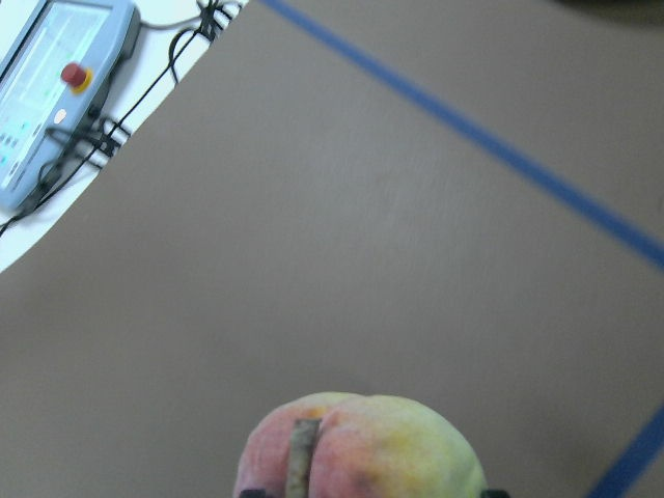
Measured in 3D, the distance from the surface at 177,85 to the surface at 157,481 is 12.1 in.
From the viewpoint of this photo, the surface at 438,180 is 11.4 in away.
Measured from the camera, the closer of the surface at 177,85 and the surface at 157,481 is the surface at 157,481.
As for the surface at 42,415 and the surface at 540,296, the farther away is the surface at 42,415.
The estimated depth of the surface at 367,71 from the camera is 13.3 in.
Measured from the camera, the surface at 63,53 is 25.1 in away.
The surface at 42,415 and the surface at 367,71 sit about 13.1 in from each other.
